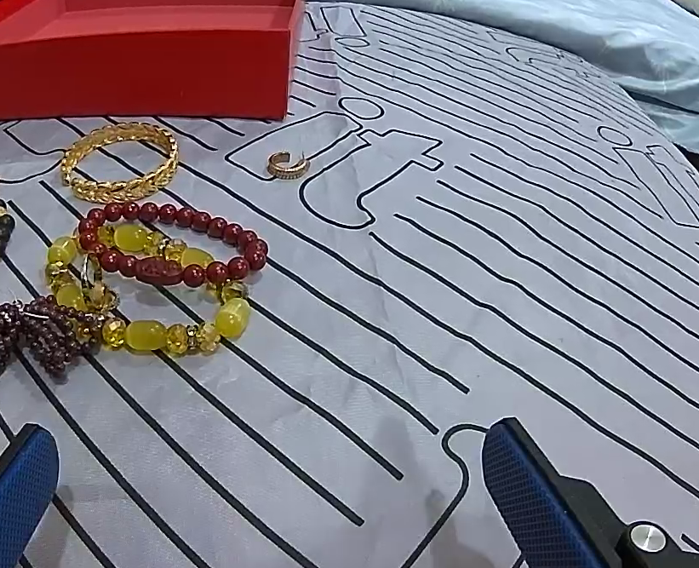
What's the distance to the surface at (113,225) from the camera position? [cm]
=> 20.0 cm
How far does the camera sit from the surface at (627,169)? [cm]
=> 28.9 cm
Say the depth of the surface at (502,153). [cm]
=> 27.8 cm
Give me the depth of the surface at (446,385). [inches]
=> 6.6 in
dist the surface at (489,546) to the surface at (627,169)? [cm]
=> 25.1 cm
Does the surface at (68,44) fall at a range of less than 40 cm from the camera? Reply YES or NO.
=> YES
